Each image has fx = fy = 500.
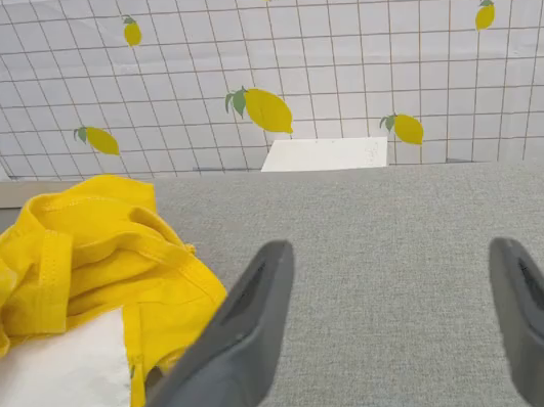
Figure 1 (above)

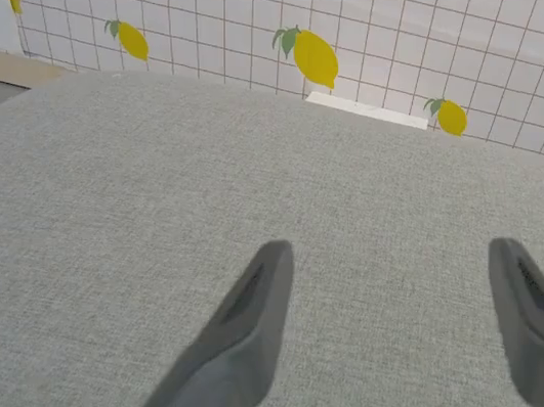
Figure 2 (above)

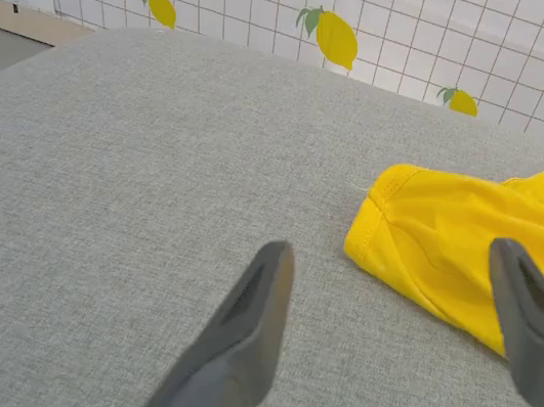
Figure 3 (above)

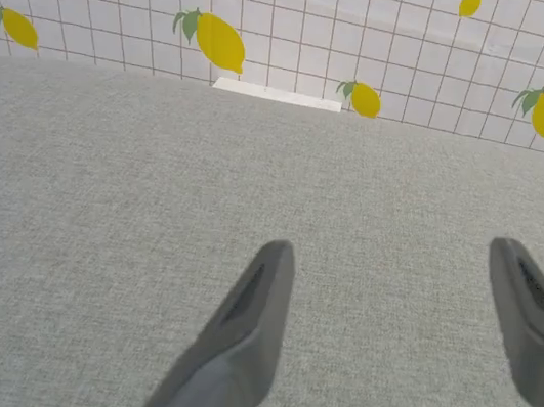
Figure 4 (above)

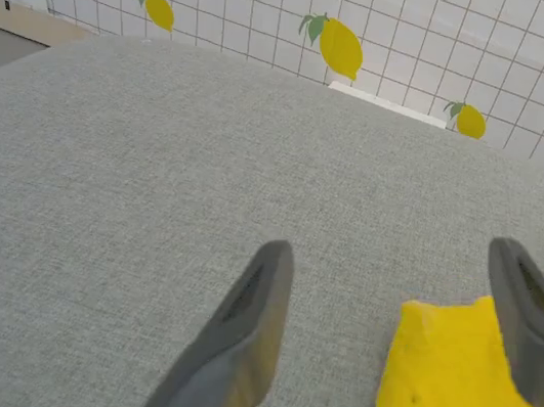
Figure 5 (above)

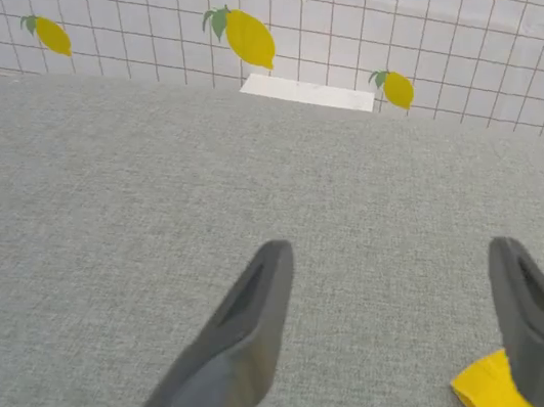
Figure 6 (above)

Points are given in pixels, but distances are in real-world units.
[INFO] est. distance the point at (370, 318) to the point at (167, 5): 75.9 centimeters
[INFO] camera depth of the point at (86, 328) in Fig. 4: 19.3 centimeters
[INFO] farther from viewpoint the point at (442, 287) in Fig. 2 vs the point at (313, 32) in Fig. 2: The point at (313, 32) in Fig. 2
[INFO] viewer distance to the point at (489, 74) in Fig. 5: 76.3 centimeters
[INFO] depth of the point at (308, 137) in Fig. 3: 31.3 centimeters
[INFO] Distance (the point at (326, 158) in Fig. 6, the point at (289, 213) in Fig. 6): 6.0 centimeters
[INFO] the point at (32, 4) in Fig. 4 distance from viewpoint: 88.8 centimeters
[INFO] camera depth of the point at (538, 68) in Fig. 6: 74.9 centimeters
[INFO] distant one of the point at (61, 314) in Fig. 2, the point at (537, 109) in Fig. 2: The point at (537, 109) in Fig. 2
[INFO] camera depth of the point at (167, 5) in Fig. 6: 83.6 centimeters
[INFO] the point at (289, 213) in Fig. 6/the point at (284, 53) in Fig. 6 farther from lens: The point at (284, 53) in Fig. 6
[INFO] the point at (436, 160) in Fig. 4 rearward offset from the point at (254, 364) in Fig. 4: 24.1 centimeters
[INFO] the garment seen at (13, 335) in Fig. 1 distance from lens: 25.1 centimeters
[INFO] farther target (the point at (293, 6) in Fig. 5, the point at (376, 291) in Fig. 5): The point at (293, 6) in Fig. 5
